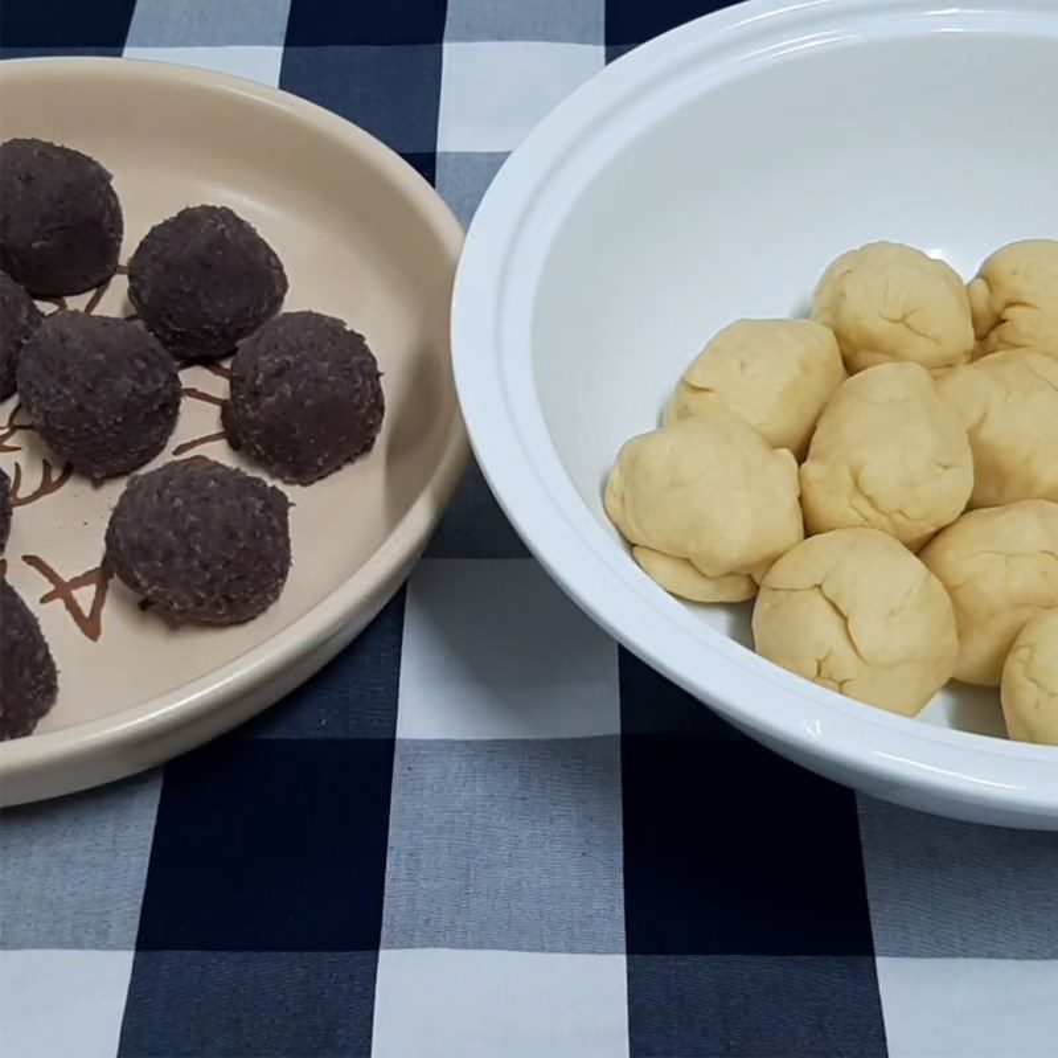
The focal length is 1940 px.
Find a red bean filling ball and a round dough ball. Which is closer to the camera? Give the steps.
Red bean filling ball: at (201, 541), depth ≈ 44.5 cm
Round dough ball: at (858, 619), depth ≈ 40.1 cm
Comparison: 40.1 < 44.5
Closer: round dough ball
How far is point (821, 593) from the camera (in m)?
0.407
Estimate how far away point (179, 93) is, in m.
0.542
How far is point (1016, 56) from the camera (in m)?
0.469
